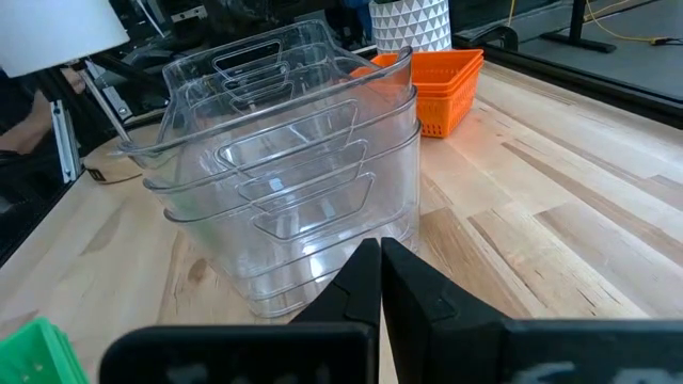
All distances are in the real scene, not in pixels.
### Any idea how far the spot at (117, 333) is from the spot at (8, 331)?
12.3 centimetres

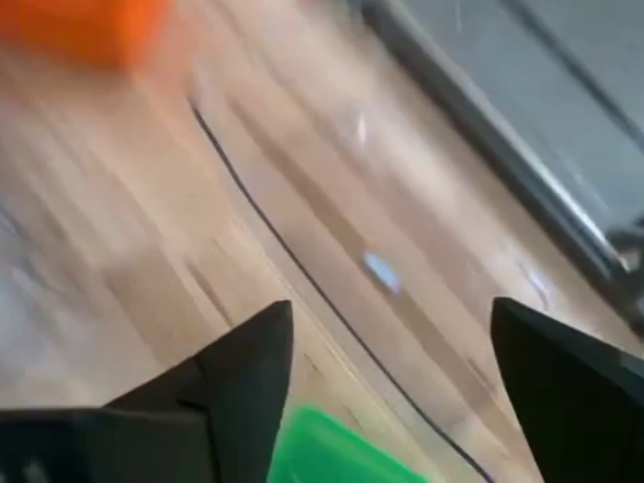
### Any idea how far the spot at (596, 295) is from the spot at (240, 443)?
34.3 centimetres

